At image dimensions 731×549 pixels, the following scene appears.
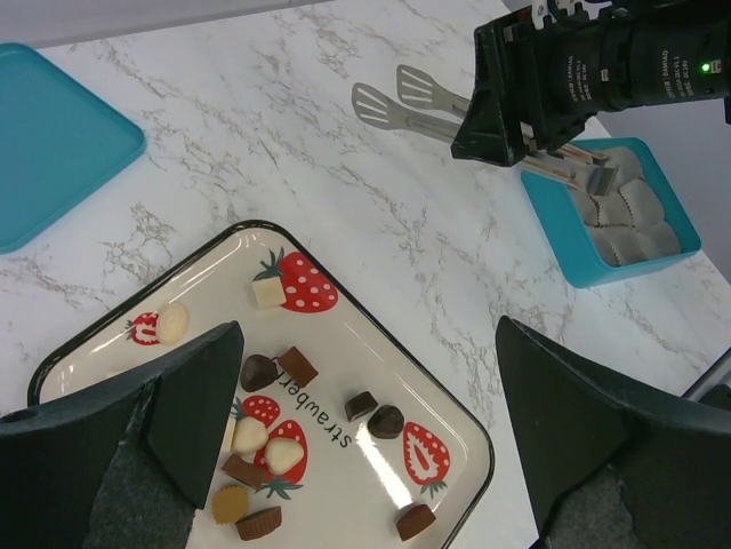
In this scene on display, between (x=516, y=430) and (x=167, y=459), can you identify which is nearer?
(x=167, y=459)

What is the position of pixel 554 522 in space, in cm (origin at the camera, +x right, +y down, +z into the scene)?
(4.2, 5.7, 10.3)

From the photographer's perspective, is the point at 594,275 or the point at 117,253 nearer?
the point at 117,253

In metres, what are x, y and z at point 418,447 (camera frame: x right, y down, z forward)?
(0.044, 0.165, 0.429)

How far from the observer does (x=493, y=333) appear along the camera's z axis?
506mm

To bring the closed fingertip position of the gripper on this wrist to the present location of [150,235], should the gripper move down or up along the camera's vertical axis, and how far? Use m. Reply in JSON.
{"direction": "up", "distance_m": 0.059}

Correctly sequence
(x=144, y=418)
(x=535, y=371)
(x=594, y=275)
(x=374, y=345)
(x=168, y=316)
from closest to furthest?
(x=144, y=418) < (x=535, y=371) < (x=168, y=316) < (x=374, y=345) < (x=594, y=275)

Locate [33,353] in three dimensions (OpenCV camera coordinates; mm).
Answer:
(-286, 66, 374)

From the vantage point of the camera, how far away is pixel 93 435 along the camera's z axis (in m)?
0.070

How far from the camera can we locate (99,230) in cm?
42.8

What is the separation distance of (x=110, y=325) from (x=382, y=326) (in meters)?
0.248

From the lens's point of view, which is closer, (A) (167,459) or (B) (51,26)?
(A) (167,459)

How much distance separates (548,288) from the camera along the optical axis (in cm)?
55.1

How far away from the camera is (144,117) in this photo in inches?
19.23

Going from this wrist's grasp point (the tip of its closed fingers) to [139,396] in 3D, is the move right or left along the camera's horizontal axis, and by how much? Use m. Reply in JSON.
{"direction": "left", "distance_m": 0.043}

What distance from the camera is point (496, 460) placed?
0.449 m

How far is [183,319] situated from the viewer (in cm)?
40.7

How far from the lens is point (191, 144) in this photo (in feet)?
1.614

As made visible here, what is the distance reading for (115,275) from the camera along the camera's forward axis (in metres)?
0.417

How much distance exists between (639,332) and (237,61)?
0.611 metres

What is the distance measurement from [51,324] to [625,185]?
69.6 centimetres

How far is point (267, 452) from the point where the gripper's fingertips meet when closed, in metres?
0.282

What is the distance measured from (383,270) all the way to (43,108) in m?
0.391

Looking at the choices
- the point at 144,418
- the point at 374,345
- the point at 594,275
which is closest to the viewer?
the point at 144,418

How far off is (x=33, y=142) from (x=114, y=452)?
496 millimetres

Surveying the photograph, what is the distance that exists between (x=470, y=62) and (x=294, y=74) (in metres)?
0.279

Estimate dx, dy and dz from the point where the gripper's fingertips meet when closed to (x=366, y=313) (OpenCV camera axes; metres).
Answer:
(-0.005, 0.020, 0.305)
